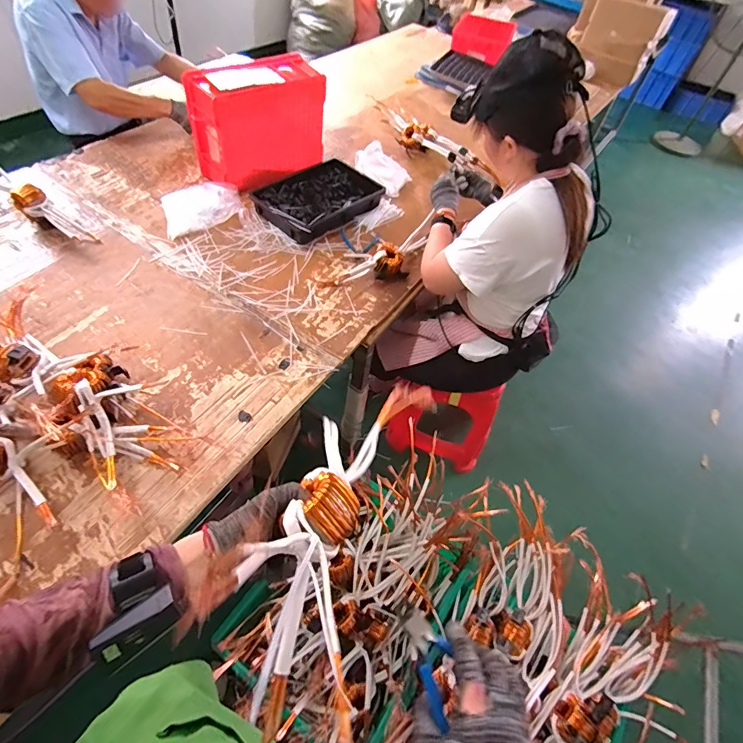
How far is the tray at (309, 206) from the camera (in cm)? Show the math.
Opposite edges: (269, 222), (372, 179)
True span ≈ 35.2 cm
Span in the image = √((372 - 269)² + (222 - 179)²) = 112 px
Focal length ≈ 420 px
Distance from the camera = focal length × true span / span in the image = 420 × 35.2 / 112 = 132.0 cm
